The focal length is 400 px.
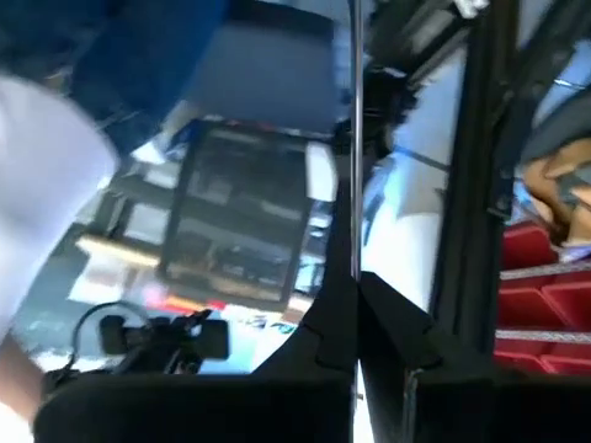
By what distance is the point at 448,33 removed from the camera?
17.76 inches

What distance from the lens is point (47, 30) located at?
2.096 feet

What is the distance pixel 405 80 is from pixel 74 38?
535 mm

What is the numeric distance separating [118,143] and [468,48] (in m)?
0.61

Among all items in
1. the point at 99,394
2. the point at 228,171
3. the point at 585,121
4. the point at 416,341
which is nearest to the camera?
the point at 99,394

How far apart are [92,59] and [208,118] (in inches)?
34.27

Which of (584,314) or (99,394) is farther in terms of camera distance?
(584,314)

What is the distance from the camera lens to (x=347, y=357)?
60 mm

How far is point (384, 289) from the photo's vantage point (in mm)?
87

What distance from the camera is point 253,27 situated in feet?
3.24

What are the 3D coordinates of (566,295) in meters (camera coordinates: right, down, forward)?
(1.282, 0.352, 1.796)

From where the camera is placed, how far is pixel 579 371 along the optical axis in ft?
5.46

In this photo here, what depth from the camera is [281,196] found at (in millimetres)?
1449

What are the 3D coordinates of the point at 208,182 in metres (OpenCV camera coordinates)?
(-0.314, -0.142, 1.487)

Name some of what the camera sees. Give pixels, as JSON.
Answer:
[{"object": "knife", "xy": [355, 137]}]

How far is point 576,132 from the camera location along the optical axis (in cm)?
98.5

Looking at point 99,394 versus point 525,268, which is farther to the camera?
point 525,268

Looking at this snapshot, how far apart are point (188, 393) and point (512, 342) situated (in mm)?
2445
